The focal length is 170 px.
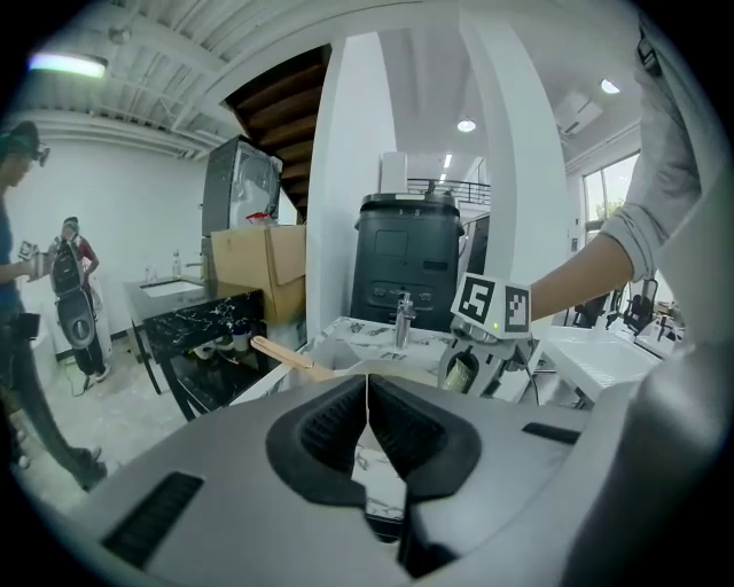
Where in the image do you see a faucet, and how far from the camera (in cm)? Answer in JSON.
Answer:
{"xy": [405, 317], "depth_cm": 49.8}

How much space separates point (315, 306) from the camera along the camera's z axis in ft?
3.15

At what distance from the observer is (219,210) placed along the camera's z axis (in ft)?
3.77

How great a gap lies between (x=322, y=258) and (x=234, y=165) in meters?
1.24

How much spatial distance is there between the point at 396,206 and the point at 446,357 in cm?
78.0

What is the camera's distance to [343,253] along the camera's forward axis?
3.726ft

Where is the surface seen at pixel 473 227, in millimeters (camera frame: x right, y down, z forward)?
(775, -462, 1129)

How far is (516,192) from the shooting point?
1.396 feet

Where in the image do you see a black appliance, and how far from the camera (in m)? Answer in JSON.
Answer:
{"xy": [412, 265], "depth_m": 0.866}

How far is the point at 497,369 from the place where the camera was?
170 millimetres

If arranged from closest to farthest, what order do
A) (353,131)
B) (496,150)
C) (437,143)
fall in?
(496,150) → (353,131) → (437,143)

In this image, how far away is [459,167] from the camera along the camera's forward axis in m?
4.54

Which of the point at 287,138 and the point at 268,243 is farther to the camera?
the point at 287,138

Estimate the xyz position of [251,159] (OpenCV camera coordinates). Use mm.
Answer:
(-1055, -1185, 1181)

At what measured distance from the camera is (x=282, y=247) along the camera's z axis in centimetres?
74.2

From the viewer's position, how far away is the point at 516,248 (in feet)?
1.51

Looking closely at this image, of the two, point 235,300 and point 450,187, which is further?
point 450,187

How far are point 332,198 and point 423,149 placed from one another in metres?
5.56

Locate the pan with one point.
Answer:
(377, 370)

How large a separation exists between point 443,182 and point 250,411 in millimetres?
6626
